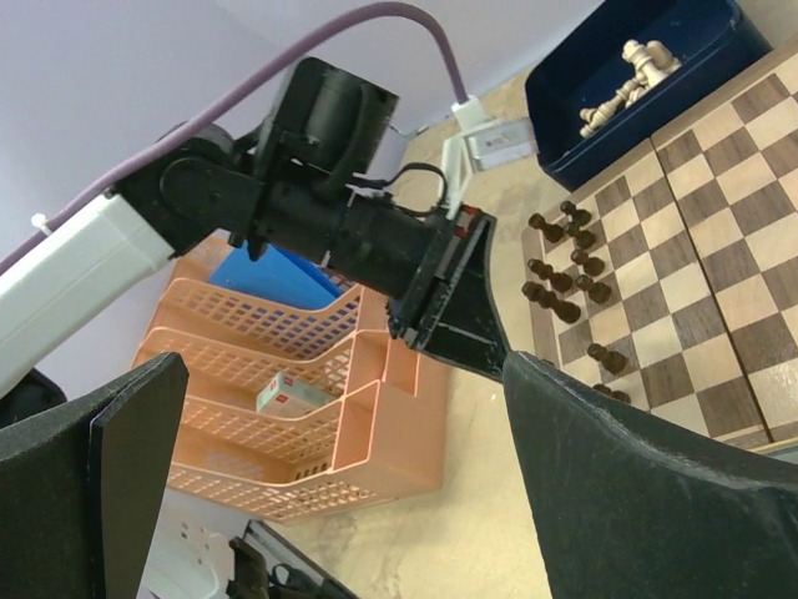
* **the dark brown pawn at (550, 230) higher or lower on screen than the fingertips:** higher
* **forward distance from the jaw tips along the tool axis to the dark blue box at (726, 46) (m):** 0.318
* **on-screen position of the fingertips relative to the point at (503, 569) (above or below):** above
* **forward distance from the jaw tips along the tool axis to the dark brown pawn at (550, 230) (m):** 0.282
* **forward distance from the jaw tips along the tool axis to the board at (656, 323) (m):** 0.143
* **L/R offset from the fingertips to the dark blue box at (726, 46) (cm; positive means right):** 28.2
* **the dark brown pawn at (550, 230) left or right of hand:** right
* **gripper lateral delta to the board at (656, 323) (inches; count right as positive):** 8.5
